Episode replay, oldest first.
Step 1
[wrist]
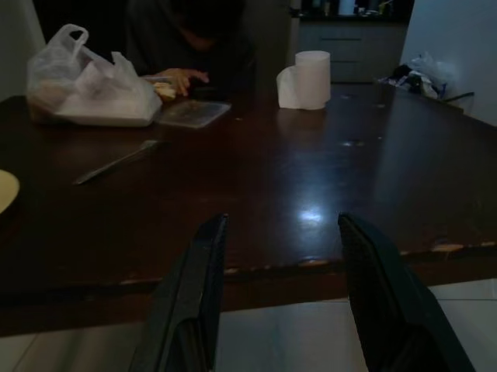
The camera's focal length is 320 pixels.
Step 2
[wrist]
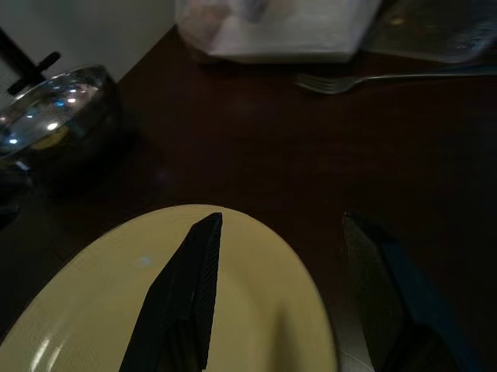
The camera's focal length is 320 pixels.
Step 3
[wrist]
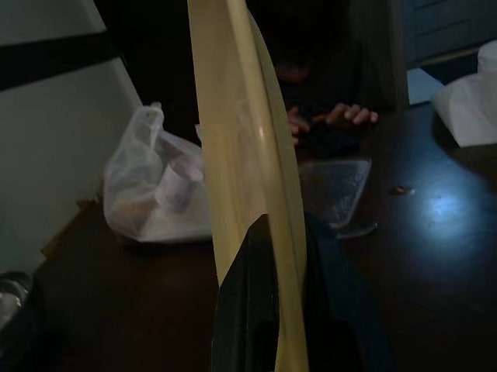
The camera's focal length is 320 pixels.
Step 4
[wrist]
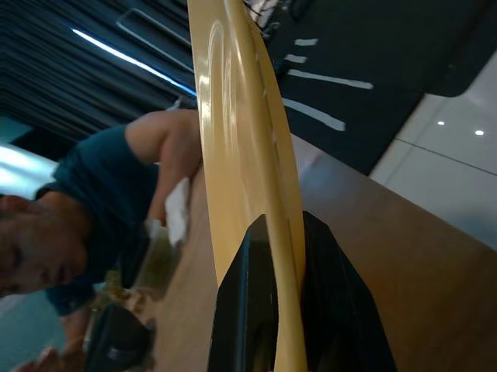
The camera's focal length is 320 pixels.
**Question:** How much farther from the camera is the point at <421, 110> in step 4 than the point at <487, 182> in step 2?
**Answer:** 91.6 cm

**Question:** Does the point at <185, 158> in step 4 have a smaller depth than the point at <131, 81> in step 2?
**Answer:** nope

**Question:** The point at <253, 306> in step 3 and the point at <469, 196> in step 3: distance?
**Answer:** 37.2 cm

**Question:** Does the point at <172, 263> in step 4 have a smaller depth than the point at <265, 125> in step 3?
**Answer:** nope

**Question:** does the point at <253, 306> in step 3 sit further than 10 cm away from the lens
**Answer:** nope

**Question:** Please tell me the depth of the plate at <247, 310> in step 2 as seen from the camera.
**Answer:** 17.7 cm

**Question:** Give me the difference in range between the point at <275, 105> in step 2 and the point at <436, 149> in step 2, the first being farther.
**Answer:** 10.2 cm

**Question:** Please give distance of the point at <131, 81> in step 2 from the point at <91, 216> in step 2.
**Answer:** 28.4 cm

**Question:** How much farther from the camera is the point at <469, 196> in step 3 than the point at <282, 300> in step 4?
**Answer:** 27.9 cm

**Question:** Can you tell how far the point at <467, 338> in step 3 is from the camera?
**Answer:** 21.8 cm

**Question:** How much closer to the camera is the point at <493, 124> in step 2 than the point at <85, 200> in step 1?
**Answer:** 15.8 cm

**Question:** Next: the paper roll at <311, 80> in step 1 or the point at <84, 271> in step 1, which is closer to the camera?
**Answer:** the point at <84, 271> in step 1

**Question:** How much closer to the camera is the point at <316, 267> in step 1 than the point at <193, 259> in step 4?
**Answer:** 14.4 cm

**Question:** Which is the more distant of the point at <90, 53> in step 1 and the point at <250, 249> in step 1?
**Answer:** the point at <90, 53> in step 1

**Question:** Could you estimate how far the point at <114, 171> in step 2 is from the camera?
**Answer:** 33.0 cm

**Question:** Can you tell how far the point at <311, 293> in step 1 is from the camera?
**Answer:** 29.3 cm

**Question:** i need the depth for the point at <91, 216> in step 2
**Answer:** 29.3 cm

